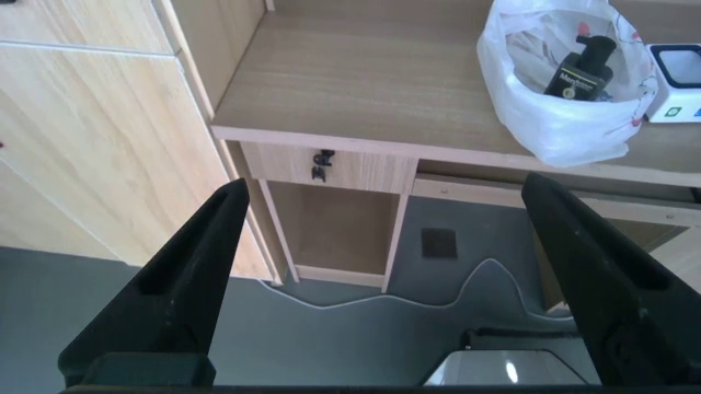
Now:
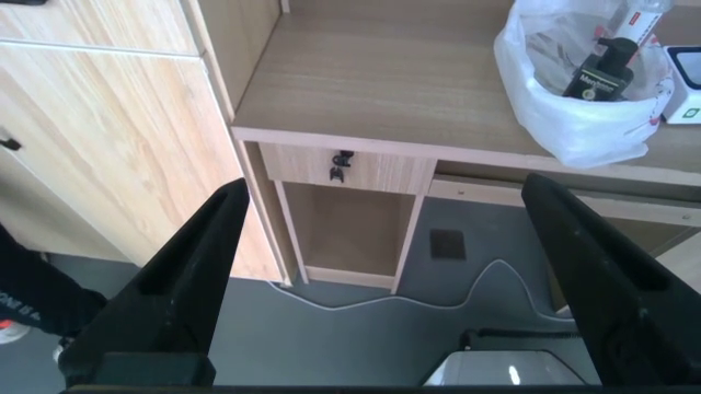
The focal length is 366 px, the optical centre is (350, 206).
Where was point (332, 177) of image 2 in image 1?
[314, 176]
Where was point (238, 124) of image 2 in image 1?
[218, 123]
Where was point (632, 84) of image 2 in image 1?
[614, 82]
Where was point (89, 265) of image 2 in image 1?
[80, 264]
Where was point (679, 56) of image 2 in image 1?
[662, 54]
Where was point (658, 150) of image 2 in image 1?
[640, 149]
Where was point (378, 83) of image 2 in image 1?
[360, 82]
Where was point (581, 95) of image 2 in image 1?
[561, 94]
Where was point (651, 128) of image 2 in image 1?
[632, 129]
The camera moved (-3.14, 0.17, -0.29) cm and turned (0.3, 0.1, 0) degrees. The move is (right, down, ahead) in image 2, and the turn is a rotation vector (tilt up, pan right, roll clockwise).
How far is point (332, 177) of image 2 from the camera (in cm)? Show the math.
In image 1: (314, 176)
Lens distortion: small
Without the rotation = (314, 176) rotated by (-0.3, -0.1, 0) degrees = (313, 178)
Shift in x = 313 - 332 = -19 px
Pixels from centre = 313 - 350 = -37 px
Depth = (focal length * move right - pixels from centre * move ahead) / shift = (366 * (-3.14) - (-37) * (-0.29)) / (-19) = (-1149.24 - 10.73) / (-19) = -1159.97 / (-19) = 61.1 cm
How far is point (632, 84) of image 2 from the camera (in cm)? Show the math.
In image 1: (614, 82)
Lens distortion: small
Without the rotation = (614, 82) rotated by (-0.3, -0.1, 0) degrees = (613, 84)
Shift in x = 613 - 632 = -19 px
Pixels from centre = 613 - 350 = 263 px
Depth = (focal length * move right - pixels from centre * move ahead) / shift = (366 * (-3.14) - 263 * (-0.29)) / (-19) = (-1149.24 - (-76.27)) / (-19) = -1072.97 / (-19) = 56.5 cm
